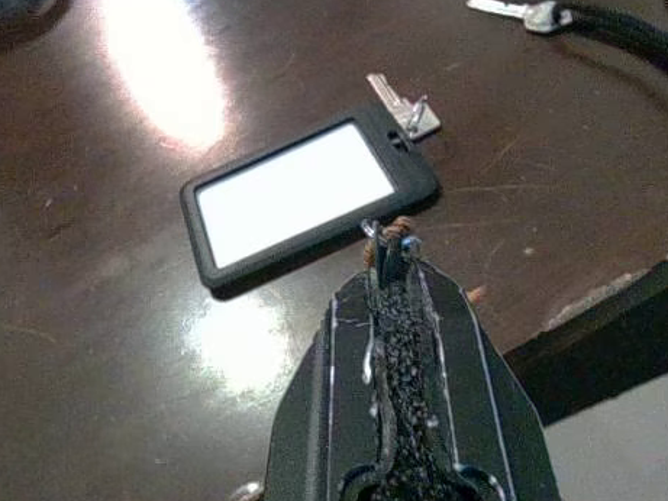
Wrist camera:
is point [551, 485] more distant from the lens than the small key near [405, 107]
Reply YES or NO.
NO
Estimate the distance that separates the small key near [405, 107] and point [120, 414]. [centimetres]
16.9 centimetres
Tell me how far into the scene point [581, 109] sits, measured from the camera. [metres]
0.238 metres
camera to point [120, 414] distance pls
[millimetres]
207 millimetres
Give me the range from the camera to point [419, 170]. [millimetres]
235 millimetres
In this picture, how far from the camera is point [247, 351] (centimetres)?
21.1 centimetres
